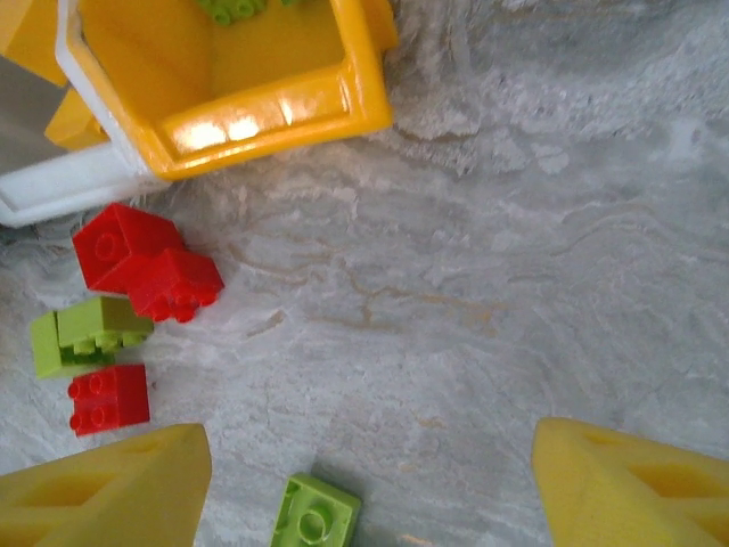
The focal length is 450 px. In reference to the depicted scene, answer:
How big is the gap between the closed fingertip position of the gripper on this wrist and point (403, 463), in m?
0.103

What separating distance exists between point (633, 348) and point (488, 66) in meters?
0.132

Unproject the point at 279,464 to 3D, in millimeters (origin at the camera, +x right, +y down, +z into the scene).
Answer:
(-40, 88, 206)

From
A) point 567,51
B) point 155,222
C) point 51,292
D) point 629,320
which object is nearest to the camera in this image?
point 629,320

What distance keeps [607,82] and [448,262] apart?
9.6 cm

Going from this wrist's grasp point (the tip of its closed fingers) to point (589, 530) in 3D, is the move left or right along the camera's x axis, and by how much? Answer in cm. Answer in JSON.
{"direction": "right", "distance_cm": 3.5}

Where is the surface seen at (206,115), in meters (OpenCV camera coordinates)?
(-0.070, -0.069, 0.193)

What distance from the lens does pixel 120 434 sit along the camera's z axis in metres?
0.243

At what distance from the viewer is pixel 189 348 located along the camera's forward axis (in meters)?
0.235

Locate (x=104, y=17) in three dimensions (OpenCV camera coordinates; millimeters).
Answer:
(-111, -109, 186)

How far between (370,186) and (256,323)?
0.087m

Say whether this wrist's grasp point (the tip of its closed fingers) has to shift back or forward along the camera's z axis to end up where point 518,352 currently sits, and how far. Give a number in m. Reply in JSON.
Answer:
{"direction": "forward", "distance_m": 0.082}

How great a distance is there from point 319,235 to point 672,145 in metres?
0.150

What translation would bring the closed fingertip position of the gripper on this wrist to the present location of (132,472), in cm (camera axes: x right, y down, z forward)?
(-3.8, -0.4, -2.4)

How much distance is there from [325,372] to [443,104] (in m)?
0.134

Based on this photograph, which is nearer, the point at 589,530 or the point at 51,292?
the point at 589,530

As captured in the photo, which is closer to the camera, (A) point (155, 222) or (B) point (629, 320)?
(B) point (629, 320)

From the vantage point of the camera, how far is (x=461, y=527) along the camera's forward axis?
17.3 cm

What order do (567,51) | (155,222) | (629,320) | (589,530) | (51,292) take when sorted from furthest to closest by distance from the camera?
(51,292) > (155,222) > (567,51) > (629,320) > (589,530)

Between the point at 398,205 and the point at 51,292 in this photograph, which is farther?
the point at 51,292

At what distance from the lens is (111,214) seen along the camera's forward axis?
0.212 metres

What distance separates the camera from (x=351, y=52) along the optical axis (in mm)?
163

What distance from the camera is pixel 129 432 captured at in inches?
9.37

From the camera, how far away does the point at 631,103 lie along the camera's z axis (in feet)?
0.568

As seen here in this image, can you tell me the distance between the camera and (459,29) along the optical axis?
0.205m

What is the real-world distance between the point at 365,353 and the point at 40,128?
0.253 metres

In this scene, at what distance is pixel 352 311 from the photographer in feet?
0.668
